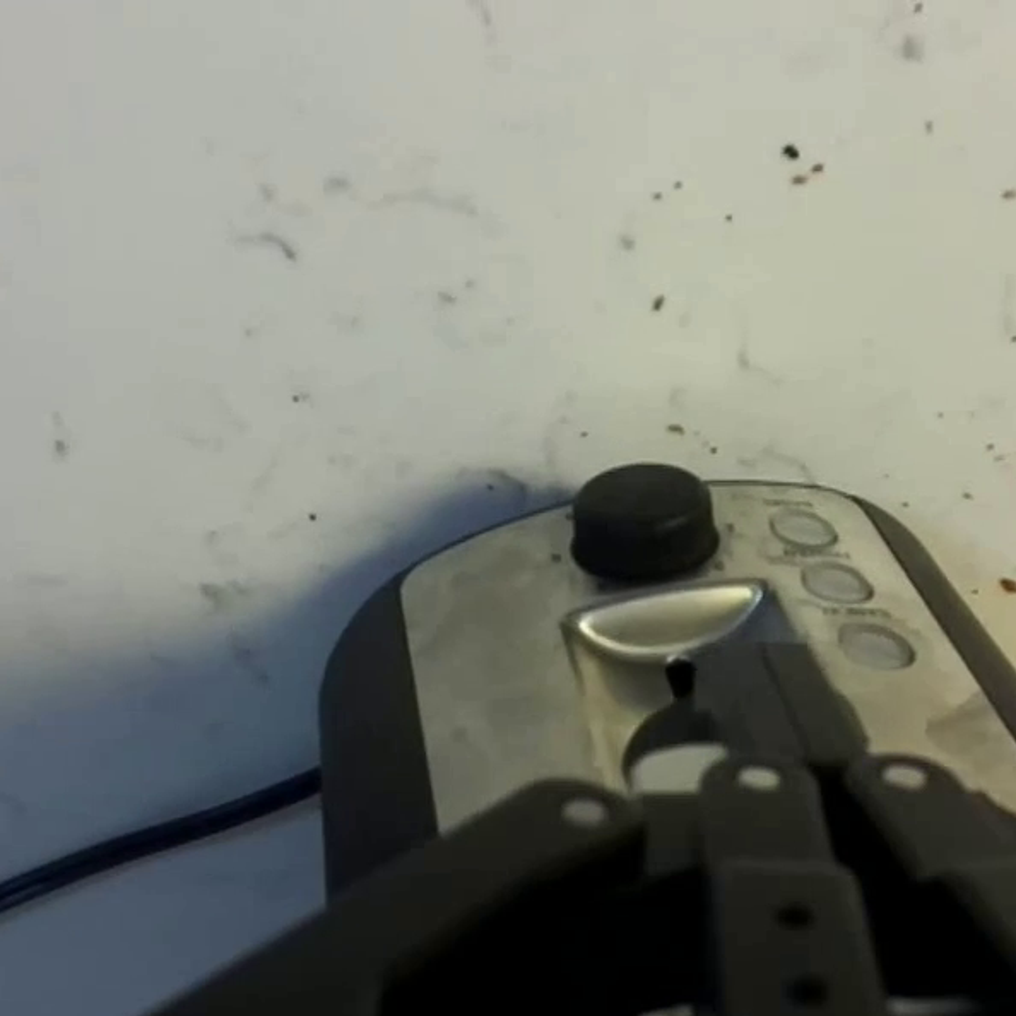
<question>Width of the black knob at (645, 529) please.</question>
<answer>2.7 centimeters</answer>
